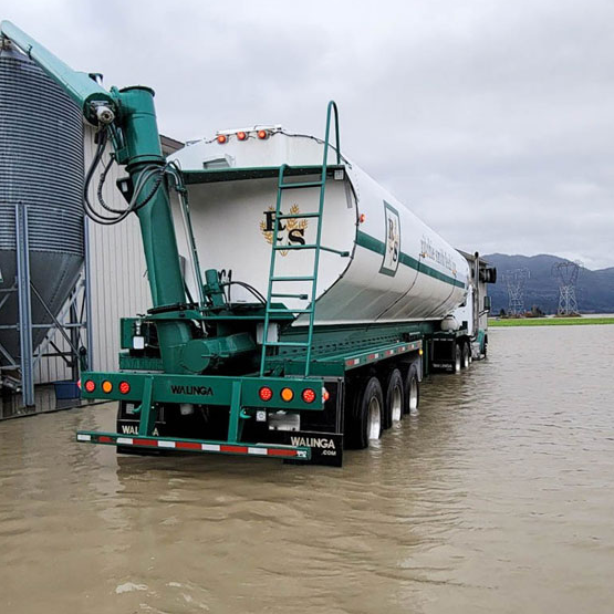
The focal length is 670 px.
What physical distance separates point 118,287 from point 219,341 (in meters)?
8.92

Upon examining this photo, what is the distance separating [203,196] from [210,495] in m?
3.37

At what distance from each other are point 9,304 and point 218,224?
5.27 meters

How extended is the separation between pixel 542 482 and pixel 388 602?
330 cm

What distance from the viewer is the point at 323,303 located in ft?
24.2

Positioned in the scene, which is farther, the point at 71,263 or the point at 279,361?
the point at 71,263

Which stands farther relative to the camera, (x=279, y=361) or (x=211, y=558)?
(x=279, y=361)

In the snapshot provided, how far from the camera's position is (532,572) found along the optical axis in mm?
4404

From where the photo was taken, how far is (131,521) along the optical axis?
5453 millimetres

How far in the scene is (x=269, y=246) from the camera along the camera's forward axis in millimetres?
7544

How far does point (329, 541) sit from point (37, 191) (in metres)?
8.20

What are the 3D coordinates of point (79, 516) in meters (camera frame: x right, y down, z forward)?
(-1.90, 1.75, 5.62)

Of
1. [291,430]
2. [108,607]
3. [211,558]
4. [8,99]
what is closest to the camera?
[108,607]

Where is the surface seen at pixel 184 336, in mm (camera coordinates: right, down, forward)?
(-1277, 310, 6982)

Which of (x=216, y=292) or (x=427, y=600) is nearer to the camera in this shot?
(x=427, y=600)

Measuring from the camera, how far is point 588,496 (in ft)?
20.3

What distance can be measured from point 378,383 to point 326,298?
6.41 feet

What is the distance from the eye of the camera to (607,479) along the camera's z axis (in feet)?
22.2

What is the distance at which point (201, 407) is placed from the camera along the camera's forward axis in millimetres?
7516

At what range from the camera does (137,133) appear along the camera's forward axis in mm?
6860

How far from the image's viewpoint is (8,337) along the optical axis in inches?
446

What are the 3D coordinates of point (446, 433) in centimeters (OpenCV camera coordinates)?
(197, 178, 949)

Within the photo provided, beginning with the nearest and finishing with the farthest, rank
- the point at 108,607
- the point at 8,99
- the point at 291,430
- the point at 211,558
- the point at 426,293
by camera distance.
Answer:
the point at 108,607 → the point at 211,558 → the point at 291,430 → the point at 8,99 → the point at 426,293
